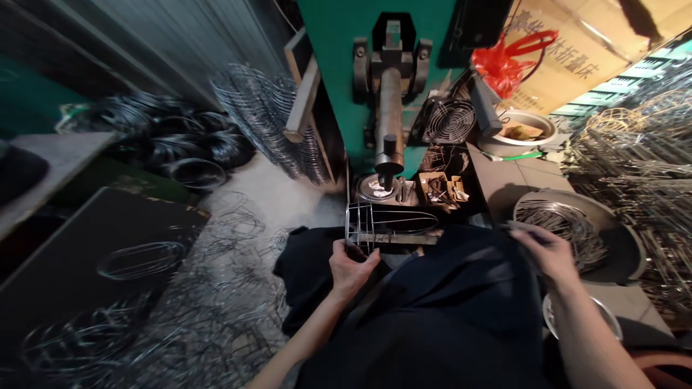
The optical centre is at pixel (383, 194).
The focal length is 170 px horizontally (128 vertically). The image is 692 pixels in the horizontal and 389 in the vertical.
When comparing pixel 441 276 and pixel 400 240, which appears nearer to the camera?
pixel 441 276

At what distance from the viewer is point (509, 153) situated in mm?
786

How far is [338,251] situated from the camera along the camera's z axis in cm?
32.5

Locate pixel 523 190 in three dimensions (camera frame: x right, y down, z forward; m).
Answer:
(0.618, -0.023, 0.747)

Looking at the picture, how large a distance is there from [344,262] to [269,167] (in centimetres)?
123.3

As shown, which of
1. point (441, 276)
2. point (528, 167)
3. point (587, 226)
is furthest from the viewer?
point (528, 167)

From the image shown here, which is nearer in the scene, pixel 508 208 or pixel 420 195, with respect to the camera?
pixel 508 208

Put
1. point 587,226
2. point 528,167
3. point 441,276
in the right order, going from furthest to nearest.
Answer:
point 528,167
point 587,226
point 441,276

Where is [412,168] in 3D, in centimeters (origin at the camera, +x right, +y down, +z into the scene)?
(14.8, -17.2, 86.2)

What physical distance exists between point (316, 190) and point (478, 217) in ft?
3.150

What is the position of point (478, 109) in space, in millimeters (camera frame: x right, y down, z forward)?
(189, -222, 336)

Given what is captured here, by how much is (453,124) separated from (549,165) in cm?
68.4

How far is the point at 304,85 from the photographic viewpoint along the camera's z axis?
1.209ft

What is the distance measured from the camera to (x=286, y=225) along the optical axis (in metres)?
1.006

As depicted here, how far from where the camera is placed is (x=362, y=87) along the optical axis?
389mm

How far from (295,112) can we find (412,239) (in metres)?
0.794

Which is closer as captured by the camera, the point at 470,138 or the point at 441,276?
the point at 441,276

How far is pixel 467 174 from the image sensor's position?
83.8 cm

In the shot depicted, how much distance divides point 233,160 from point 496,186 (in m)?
1.538

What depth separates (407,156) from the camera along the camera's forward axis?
2.510ft

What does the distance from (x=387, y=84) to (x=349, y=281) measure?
478 mm

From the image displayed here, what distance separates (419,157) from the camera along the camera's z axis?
0.771m

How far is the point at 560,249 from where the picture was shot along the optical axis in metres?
0.291
